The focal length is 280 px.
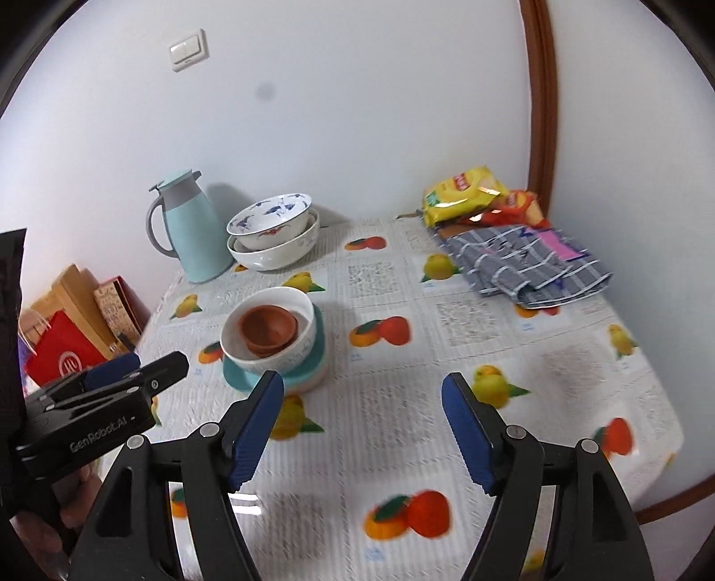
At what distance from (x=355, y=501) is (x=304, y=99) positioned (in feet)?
2.23

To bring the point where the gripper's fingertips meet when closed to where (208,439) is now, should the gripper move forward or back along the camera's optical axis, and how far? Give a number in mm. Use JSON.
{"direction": "back", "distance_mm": 59}

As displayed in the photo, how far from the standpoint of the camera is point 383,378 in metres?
0.33

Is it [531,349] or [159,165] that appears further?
[159,165]

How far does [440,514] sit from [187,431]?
32.3 centimetres

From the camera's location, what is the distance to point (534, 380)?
11.27 inches

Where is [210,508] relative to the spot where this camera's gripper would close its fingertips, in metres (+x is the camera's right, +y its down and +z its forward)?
(-0.039, 0.014, -0.083)

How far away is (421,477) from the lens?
23.1 centimetres

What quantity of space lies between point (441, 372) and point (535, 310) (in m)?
0.19

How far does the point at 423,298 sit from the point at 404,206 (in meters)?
0.33

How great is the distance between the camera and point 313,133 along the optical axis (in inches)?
20.04

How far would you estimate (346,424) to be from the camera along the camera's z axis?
287 mm

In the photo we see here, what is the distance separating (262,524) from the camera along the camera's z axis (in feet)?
0.66

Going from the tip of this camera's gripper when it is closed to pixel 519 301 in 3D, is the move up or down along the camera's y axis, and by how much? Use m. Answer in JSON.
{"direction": "up", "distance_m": 0.042}

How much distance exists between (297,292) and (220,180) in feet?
1.37

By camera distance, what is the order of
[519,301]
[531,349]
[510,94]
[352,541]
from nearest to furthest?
1. [352,541]
2. [531,349]
3. [519,301]
4. [510,94]

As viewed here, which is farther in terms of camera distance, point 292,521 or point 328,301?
point 328,301

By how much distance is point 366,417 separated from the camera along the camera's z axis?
0.29 m

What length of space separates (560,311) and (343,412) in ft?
1.17

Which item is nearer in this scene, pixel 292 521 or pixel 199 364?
pixel 292 521

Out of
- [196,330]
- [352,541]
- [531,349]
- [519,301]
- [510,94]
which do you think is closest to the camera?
[352,541]

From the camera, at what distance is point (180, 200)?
0.43m

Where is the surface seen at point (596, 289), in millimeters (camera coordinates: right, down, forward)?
(398, -27, 345)

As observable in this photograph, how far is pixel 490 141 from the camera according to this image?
1.798ft

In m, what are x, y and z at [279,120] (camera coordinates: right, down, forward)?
(-0.180, -0.397, 0.479)

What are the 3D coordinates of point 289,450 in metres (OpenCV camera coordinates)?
(-0.082, 0.161, 0.267)

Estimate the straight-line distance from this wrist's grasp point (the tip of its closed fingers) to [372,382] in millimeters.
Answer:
201
